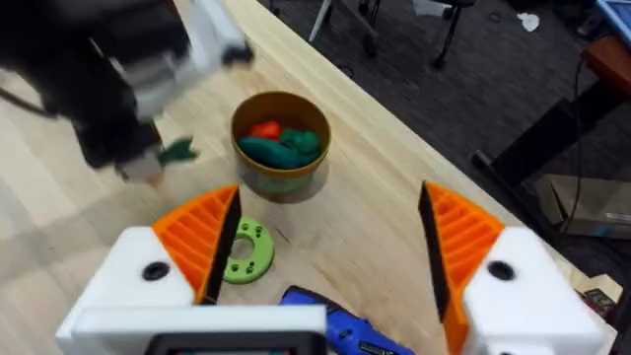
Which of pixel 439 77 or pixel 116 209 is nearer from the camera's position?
pixel 116 209

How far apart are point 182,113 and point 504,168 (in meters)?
1.47

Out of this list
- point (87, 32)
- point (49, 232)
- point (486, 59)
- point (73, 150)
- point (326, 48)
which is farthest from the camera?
point (486, 59)

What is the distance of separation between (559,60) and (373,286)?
8.391ft

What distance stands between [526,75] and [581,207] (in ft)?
3.23

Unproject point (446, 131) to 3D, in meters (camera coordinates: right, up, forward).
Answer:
(0.656, 0.208, 1.878)

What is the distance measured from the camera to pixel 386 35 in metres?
2.19

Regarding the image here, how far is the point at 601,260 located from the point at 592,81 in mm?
1264

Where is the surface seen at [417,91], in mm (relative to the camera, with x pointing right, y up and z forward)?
(539, 444, 1994)

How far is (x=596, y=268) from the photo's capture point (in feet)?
5.43

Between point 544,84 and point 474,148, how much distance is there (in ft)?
2.65

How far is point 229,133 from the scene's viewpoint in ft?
1.96

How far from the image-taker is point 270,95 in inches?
20.92

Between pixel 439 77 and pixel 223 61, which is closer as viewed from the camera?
pixel 223 61

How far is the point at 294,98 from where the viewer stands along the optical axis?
1.765 ft

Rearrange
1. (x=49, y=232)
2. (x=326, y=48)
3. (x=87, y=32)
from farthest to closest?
1. (x=326, y=48)
2. (x=49, y=232)
3. (x=87, y=32)

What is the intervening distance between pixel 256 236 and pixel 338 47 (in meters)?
1.76

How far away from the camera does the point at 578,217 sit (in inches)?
62.52

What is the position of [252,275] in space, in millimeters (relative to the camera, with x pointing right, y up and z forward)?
(-87, -135, 469)

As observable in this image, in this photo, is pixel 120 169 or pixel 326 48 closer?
pixel 120 169

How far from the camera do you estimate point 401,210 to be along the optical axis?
579 mm

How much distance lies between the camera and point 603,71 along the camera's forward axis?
3.547 ft

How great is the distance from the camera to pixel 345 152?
0.62m
